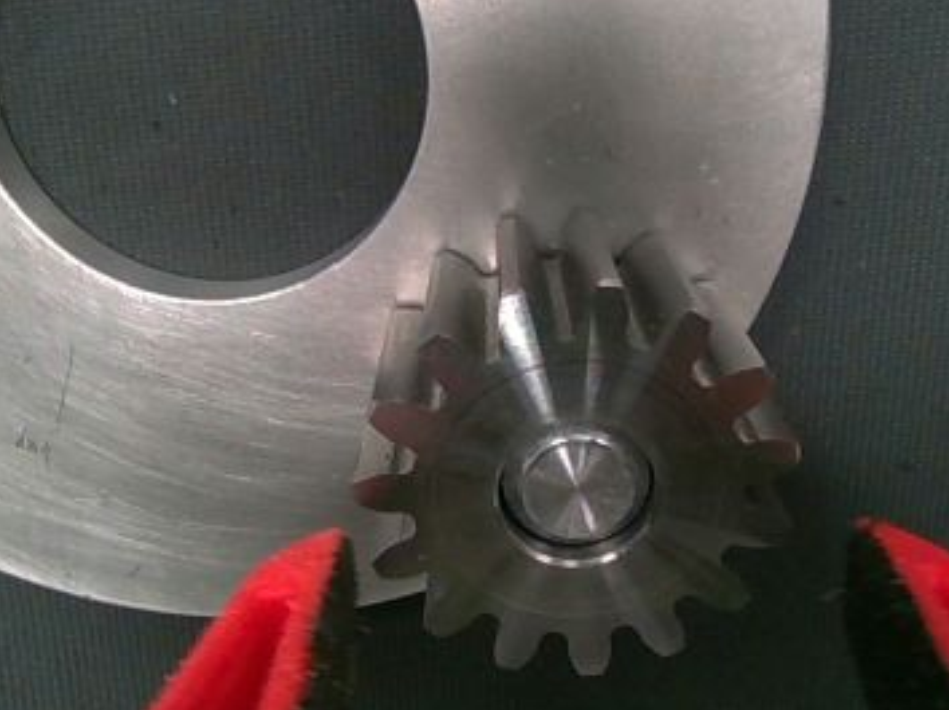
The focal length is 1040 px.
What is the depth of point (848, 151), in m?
0.118
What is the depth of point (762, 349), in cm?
12.7
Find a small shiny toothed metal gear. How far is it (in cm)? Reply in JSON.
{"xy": [577, 438], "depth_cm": 9.4}
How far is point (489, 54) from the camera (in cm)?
10.7
